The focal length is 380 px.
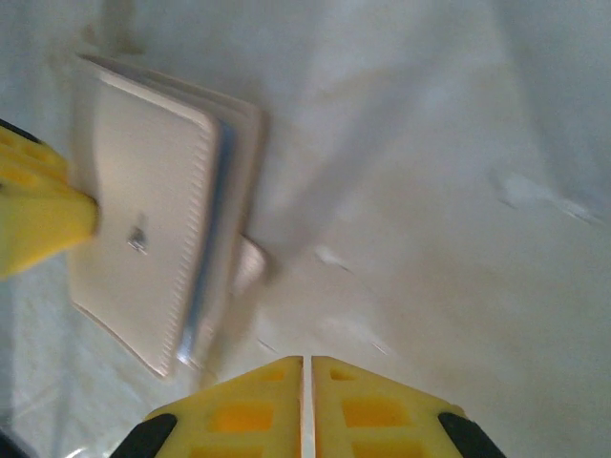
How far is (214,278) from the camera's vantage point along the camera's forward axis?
137 millimetres

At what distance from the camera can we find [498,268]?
84mm

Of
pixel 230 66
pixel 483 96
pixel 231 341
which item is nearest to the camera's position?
pixel 483 96

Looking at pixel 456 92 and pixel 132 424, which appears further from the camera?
pixel 132 424

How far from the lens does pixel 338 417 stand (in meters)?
0.06

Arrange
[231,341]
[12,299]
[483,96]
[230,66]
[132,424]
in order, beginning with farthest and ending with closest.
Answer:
[12,299]
[132,424]
[231,341]
[230,66]
[483,96]

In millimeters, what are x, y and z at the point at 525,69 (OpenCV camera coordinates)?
(45, -33, 75)

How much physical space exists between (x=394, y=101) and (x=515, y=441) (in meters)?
0.09

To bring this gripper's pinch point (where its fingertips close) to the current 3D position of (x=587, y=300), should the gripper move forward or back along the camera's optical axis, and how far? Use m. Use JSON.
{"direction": "back", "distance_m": 0.018}

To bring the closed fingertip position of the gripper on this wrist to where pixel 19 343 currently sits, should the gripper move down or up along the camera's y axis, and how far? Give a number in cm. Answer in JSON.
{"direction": "down", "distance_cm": 4.6}

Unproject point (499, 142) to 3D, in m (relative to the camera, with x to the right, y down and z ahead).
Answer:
(0.042, -0.019, 0.080)

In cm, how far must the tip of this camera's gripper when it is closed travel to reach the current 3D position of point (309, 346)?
2.5

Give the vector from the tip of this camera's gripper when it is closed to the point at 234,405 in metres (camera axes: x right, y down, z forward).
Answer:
(-0.014, -0.002, -0.022)

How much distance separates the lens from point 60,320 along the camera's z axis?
0.22 m

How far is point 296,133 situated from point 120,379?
0.16m

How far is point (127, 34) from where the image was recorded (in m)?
0.14

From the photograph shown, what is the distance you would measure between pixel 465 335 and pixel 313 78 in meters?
0.08

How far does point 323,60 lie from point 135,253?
0.09 m

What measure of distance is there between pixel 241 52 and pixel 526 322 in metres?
0.11

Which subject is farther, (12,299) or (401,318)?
(12,299)

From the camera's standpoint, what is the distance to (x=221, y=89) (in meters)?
0.12

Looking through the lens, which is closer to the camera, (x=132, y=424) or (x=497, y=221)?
(x=497, y=221)

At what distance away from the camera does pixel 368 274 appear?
0.337ft

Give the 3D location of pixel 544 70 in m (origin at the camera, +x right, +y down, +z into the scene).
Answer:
(0.047, -0.032, 0.074)

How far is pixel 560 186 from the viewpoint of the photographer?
75 mm

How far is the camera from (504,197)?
0.266 ft

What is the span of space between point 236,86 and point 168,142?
0.091 ft
